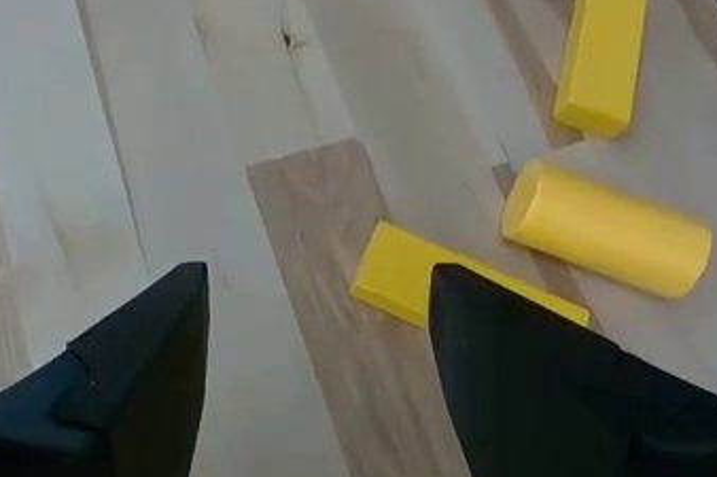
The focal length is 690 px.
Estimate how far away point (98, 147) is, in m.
0.25
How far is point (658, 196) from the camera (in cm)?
26.2
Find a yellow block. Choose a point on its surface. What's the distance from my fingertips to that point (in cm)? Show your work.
Where the fingertips would meet: at (324, 296), depth ~ 11.0 cm
Yellow block: at (597, 92), depth ~ 26.2 cm
Forward = object depth - fingertip depth = 26.2 - 11.0 = 15.2 cm
Right of the fingertips ~ 11.9 cm
Down from the fingertips ~ -5.1 cm
Distance = sqrt(forward**2 + right**2 + down**2) = sqrt(15.2**2 + 11.9**2 + (-5.1)**2) = 20.0 cm
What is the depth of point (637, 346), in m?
0.24
